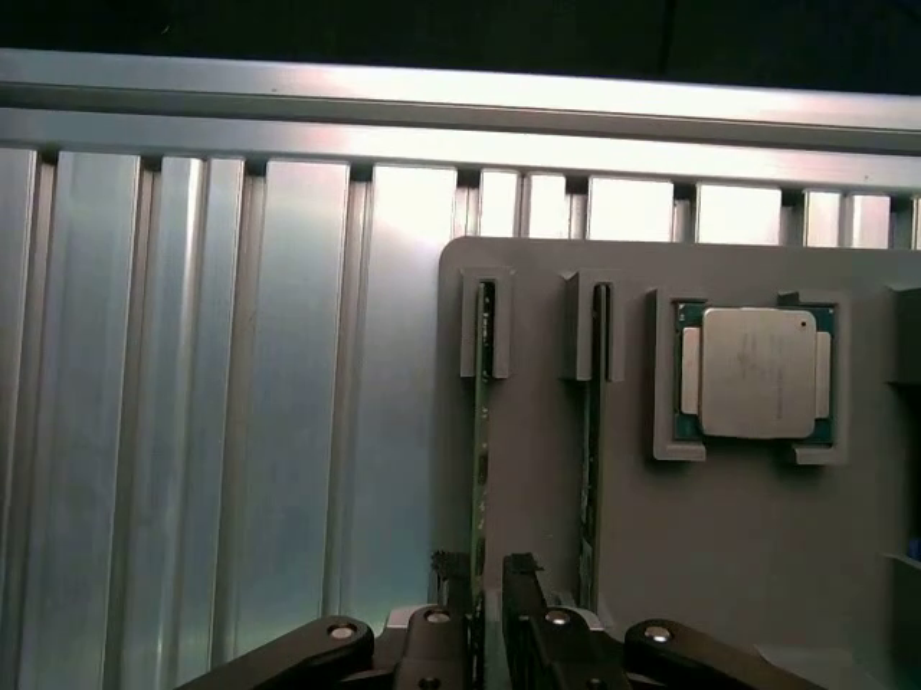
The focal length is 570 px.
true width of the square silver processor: 3.7 cm
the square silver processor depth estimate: 18.4 cm
